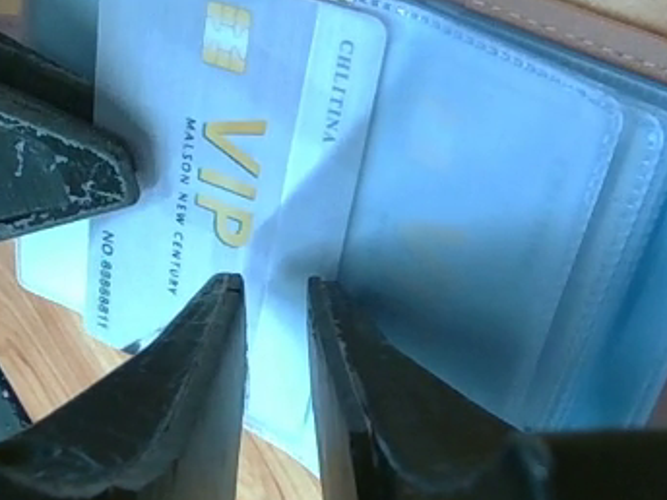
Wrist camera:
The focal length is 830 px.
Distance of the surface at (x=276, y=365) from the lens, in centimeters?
Looks like 16.4cm.

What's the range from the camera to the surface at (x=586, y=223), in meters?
0.115m or so.

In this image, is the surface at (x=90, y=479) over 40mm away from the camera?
Yes.

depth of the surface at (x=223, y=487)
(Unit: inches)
It's about 4.4in away.

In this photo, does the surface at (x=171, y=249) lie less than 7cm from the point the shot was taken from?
No.

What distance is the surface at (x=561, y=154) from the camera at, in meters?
Approximately 0.114m.

